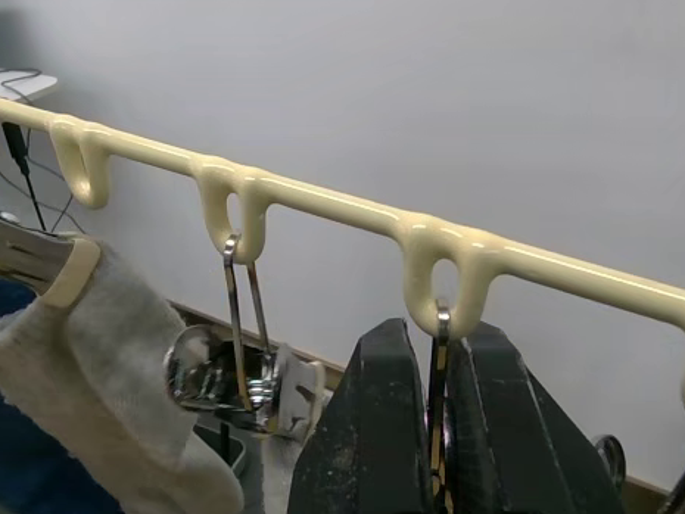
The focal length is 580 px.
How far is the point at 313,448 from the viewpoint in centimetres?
7.0

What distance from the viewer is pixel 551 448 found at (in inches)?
2.57

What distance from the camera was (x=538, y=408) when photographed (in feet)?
0.23

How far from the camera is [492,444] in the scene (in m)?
0.07

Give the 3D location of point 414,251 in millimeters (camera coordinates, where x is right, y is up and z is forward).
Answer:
(12, 1, 94)

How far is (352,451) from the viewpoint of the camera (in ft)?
0.22

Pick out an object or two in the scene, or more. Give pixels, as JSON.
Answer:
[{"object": "clip", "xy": [439, 423]}]

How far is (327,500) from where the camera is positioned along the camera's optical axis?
0.06 metres

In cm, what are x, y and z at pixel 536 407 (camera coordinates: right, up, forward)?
(2.5, -1.9, 7.1)

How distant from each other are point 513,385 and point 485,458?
0.01 m

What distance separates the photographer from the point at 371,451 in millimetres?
66

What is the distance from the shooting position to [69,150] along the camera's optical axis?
0.13 meters
